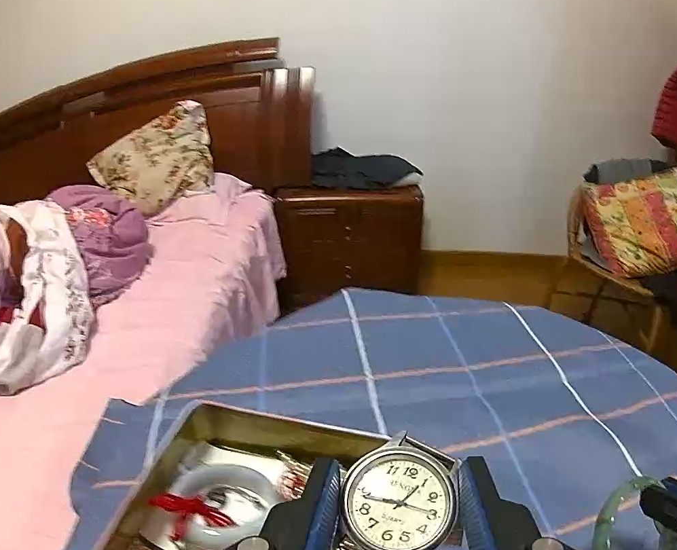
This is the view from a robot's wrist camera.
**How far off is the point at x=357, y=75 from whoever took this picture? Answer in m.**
1.6 m

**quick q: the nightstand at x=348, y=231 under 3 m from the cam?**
yes

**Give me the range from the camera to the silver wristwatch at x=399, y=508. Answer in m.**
0.1 m

